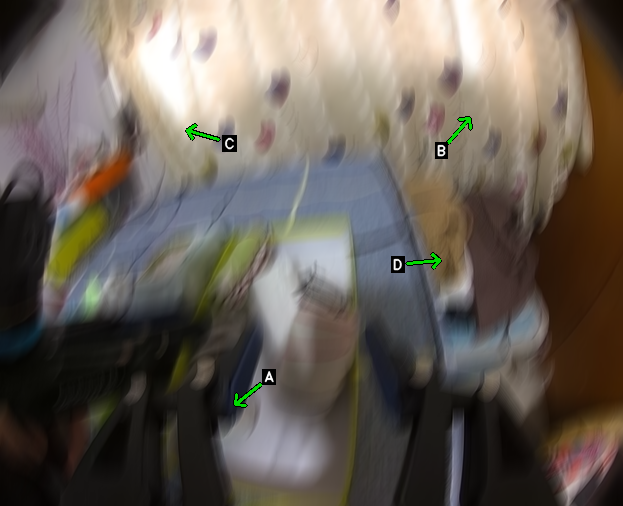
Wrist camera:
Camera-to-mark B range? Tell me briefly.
About 0.472m from the camera.
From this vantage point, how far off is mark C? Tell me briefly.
Around 0.531m.
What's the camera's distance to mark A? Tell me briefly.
Estimated at 0.071m.
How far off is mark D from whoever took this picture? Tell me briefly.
Its depth is about 0.410m.
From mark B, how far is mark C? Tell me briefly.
Just about 0.798m.
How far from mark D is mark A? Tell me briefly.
It comes to 0.438m.
